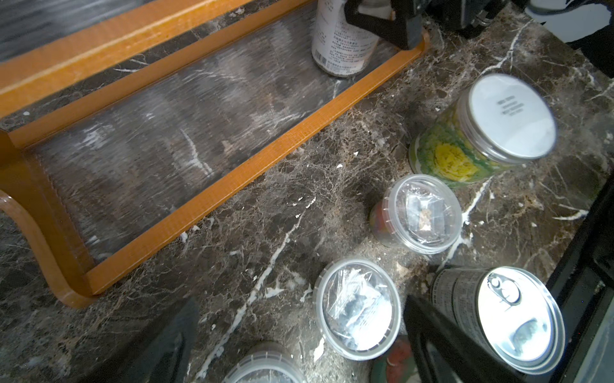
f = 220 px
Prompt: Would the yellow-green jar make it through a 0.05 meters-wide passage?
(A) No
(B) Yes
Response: A

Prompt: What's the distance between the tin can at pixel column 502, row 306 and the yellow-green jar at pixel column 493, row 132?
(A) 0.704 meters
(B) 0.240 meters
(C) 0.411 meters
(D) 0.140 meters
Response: D

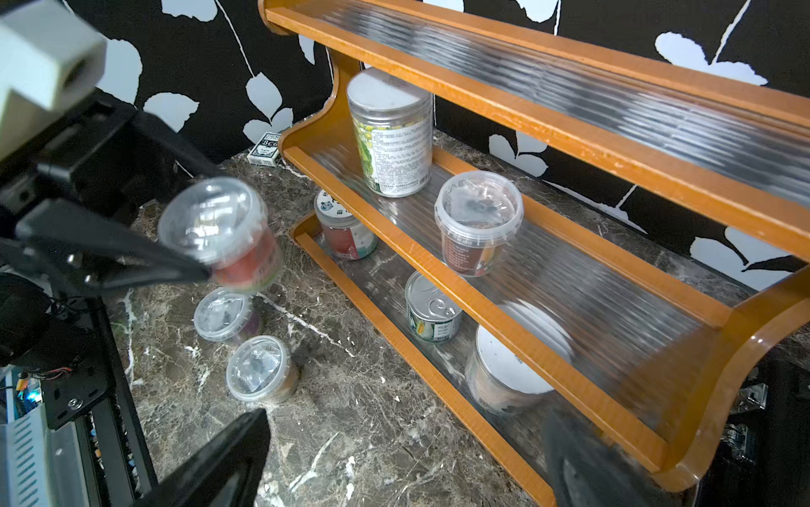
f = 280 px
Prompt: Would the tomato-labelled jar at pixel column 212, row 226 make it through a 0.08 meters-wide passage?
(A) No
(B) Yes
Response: B

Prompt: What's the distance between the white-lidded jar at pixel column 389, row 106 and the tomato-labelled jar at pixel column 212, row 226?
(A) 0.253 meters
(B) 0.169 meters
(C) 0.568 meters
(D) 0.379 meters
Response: B

